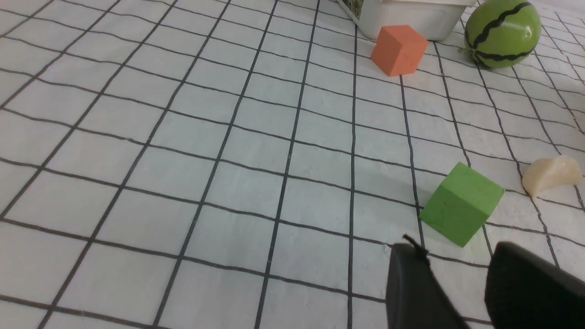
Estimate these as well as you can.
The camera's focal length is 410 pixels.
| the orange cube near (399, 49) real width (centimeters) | 5 |
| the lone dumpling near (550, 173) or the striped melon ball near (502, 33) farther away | striped melon ball |
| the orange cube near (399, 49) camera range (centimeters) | 39 |
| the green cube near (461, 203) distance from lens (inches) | 10 |
